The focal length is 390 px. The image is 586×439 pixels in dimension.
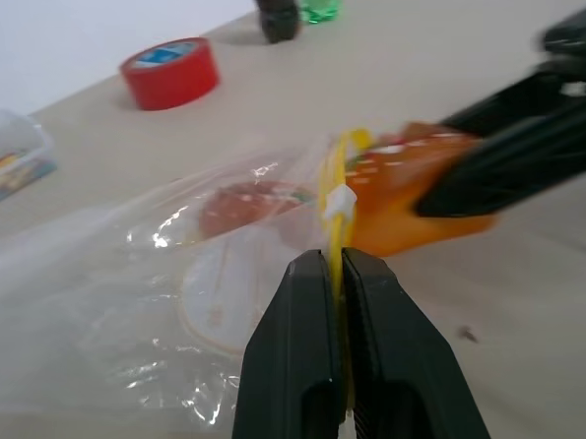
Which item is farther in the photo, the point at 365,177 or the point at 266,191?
the point at 266,191

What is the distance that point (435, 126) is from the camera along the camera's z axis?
165mm

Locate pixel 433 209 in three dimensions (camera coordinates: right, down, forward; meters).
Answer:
(0.055, -0.004, 0.152)

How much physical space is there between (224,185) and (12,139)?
31.8 centimetres

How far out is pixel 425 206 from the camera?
152 millimetres

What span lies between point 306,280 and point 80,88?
25.23 inches

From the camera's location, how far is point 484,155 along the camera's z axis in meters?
0.137

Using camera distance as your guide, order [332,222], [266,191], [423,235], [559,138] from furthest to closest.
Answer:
[266,191]
[423,235]
[559,138]
[332,222]

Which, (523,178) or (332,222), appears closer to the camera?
(332,222)

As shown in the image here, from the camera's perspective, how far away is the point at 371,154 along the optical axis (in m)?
0.159

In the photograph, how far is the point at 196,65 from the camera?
0.452m

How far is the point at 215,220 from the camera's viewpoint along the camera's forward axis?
0.262 m

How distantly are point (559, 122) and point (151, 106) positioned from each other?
0.432 meters

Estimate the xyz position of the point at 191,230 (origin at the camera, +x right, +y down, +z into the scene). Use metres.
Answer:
(-0.067, 0.008, 0.258)

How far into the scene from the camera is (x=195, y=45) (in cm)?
47.2

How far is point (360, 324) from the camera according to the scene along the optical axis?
69 millimetres

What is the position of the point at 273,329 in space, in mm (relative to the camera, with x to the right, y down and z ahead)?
(-3, 19, 67)

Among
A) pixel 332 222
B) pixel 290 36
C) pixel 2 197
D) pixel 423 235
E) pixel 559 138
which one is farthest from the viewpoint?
pixel 290 36

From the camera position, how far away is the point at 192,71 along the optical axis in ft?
1.479

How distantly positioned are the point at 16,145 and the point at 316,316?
0.502m

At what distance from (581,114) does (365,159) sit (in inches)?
2.89

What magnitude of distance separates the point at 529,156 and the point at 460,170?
0.073 ft
